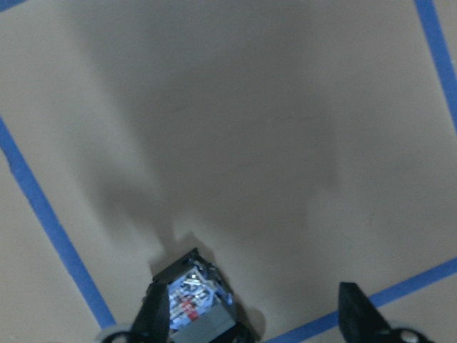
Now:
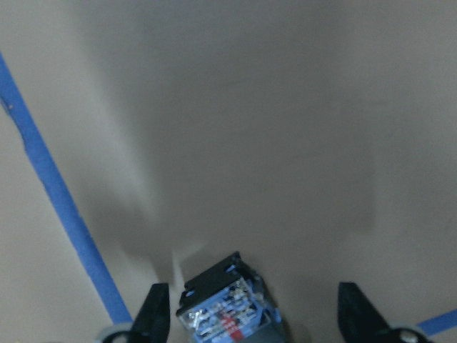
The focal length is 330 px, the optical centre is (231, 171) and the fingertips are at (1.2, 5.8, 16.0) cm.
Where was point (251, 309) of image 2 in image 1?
[204, 293]
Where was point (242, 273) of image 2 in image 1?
[197, 264]
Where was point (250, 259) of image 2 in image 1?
[208, 254]
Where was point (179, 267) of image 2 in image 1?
[148, 264]
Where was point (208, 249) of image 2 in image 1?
[172, 247]
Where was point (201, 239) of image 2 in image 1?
[165, 239]
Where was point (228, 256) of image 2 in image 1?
[188, 252]
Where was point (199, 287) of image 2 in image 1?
[162, 279]
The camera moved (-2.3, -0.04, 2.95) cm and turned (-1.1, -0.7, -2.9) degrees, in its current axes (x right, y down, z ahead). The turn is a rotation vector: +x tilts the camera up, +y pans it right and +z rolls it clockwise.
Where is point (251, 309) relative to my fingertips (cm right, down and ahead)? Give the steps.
Same point in image 1: (204, 293)
Lens distortion: small
Without the rotation = (204, 293) rotated by (1.1, 0.7, 2.9) degrees = (202, 284)
Disparity in x = 202 - 251 = -49 px
Pixels from centre = 202 - 231 = -29 px
Depth = (focal length × move right - pixels from centre × move ahead) / disparity = (330 × (-2.3) - (-29) × 2.95) / (-49) = (-759 - (-85.55)) / (-49) = -673.45 / (-49) = 13.7 cm
Right of the camera = (x - centre x) × depth / focal length = (251 - 231) × 13.7 / 330 = 0.8 cm
Down from the camera = (y - centre y) × depth / focal length = (309 - 171) × 13.7 / 330 = 5.7 cm
From the fingertips = (right, down, depth) - fingertips = (0.8, 5.7, 13.7) - (1.2, 5.8, 16.0) = (-0.4, -0.1, -2.3) cm
If I closed now, would that point be between the fingertips? yes
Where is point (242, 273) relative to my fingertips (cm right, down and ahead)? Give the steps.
Same point in image 1: (197, 264)
Lens distortion: small
Without the rotation = (197, 264) rotated by (1.1, 0.7, 2.9) degrees = (197, 255)
Disparity in x = 197 - 242 = -45 px
Pixels from centre = 197 - 231 = -34 px
Depth = (focal length × move right - pixels from centre × move ahead) / disparity = (330 × (-2.3) - (-34) × 2.95) / (-45) = (-759 - (-100.3)) / (-45) = -658.7 / (-45) = 14.6 cm
Right of the camera = (x - centre x) × depth / focal length = (242 - 231) × 14.6 / 330 = 0.5 cm
Down from the camera = (y - centre y) × depth / focal length = (273 - 171) × 14.6 / 330 = 4.5 cm
From the fingertips = (right, down, depth) - fingertips = (0.5, 4.5, 14.6) - (1.2, 5.8, 16.0) = (-0.7, -1.3, -1.4) cm
If I closed now, would that point be between the fingertips? maybe
